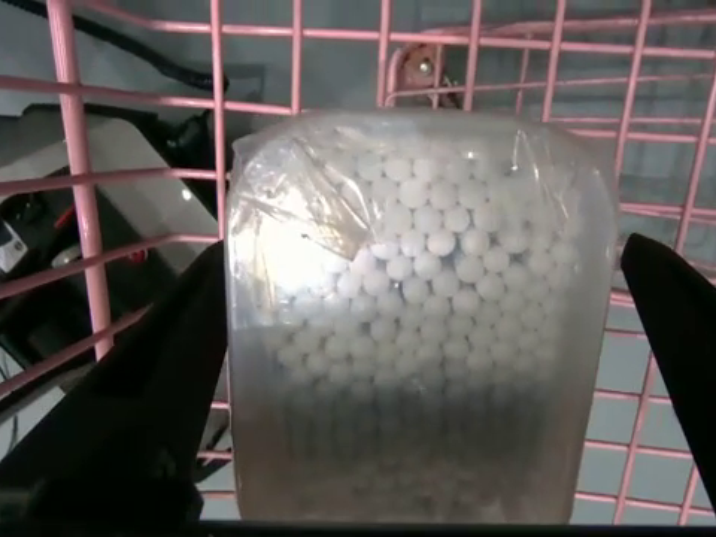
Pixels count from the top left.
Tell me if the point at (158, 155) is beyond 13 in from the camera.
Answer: yes
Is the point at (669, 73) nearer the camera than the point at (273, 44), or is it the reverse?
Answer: point at (669, 73)
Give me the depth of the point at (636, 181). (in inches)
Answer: 26.8
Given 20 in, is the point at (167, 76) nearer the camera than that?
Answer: no
